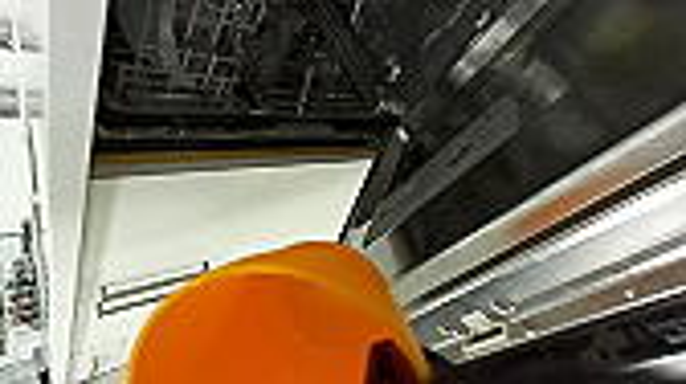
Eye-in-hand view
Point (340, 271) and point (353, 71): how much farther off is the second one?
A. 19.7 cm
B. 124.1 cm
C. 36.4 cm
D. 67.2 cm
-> D
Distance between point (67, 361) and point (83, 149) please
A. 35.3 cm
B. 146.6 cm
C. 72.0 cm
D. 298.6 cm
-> C
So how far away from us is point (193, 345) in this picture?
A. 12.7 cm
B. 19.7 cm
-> A
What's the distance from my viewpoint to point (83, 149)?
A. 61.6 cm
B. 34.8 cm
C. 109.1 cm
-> B
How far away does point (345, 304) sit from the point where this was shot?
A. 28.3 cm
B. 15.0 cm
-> B
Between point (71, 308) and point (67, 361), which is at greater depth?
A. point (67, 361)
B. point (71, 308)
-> A
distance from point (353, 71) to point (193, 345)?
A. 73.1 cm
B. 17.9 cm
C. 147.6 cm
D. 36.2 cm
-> A
